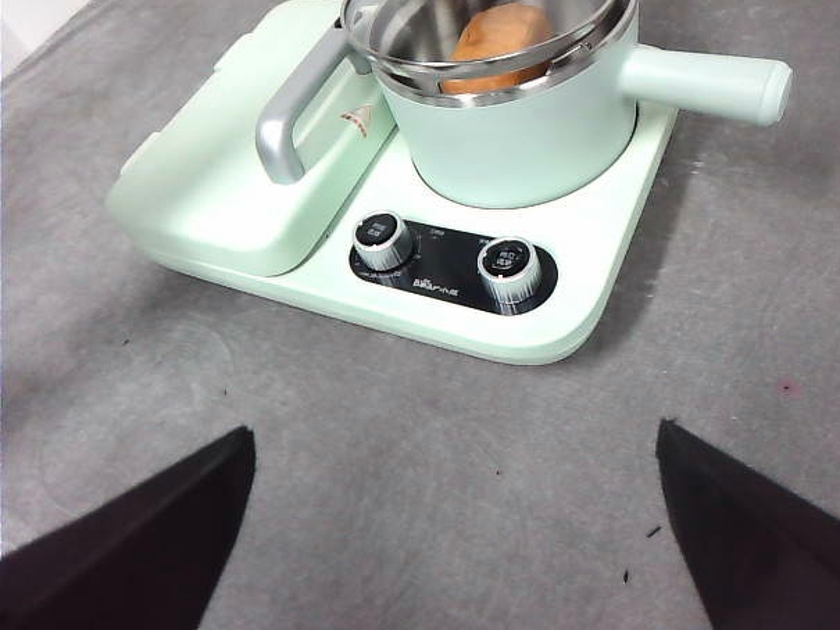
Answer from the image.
Relative to the photo, should the lid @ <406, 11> be pushed down or up so it arrives at the pot @ <522, 145>? Down.
gripper too close to the lid. which way should it move sideways, left or right? Right.
Is the orange-brown potato currently to the right of your hand? Yes.
quick one: in the image, would the orange-brown potato go down or up to get to the pot @ <522, 145>? Down.
Looking at this image, if the gripper moves 65cm forward, will the fingertips travel beyond the orange-brown potato? Yes.
Which lateral direction in the image, right or left, should the pot @ <522, 145> be shifted to align with the gripper? Left.
